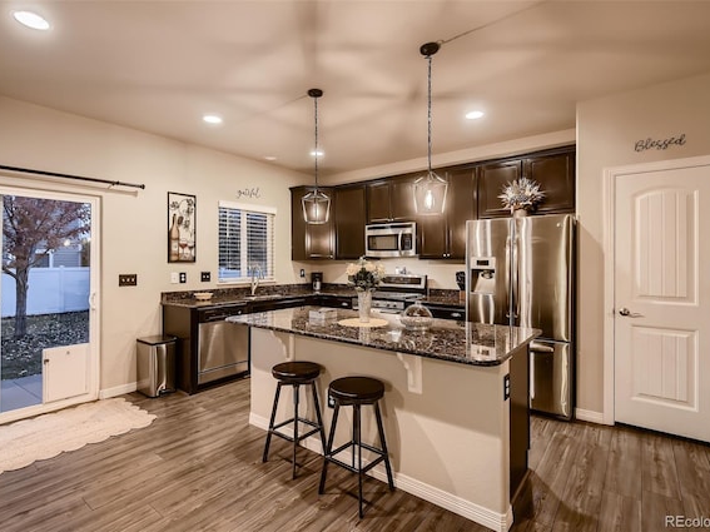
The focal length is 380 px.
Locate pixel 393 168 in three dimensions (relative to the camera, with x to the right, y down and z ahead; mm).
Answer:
(548, -1389, 5446)

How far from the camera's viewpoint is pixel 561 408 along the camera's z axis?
341cm

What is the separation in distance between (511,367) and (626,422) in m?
1.91

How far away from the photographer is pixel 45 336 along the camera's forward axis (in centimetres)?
351

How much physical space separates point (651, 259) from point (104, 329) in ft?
16.5

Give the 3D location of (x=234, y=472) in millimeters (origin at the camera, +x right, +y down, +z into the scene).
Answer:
(-794, 1363, 2496)

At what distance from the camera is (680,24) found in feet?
7.45

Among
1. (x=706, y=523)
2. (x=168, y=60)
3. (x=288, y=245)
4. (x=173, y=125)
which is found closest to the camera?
(x=706, y=523)

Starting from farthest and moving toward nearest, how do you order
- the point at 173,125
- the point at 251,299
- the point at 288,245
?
the point at 288,245 → the point at 251,299 → the point at 173,125

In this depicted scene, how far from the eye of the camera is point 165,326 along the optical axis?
425cm

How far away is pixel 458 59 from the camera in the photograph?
263 cm

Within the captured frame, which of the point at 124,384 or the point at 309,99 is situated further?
the point at 124,384

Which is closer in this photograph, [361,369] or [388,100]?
[361,369]

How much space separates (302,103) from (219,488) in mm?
2990

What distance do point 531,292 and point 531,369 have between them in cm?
71

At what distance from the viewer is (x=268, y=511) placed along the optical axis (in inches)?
83.3

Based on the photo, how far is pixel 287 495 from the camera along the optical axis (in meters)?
2.27

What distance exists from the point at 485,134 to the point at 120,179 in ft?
12.8

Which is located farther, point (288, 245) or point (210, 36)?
point (288, 245)

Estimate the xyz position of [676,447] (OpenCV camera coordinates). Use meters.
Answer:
(2.41, 1.36, 2.93)

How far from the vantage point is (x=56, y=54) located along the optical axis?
2.50 metres

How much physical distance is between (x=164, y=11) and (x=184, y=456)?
2843mm

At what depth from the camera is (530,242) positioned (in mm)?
3516
